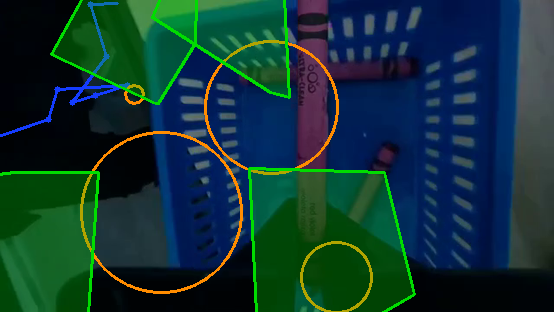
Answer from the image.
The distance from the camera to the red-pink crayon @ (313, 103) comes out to 73 mm.
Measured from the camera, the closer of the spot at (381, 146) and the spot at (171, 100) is the spot at (171, 100).
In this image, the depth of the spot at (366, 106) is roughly 135 mm.
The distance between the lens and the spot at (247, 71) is 137 mm.
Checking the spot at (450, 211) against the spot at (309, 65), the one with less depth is the spot at (309, 65).
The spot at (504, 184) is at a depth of 77 mm.
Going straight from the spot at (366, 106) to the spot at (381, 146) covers 20 mm.
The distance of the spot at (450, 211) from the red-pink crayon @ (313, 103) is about 73 mm.
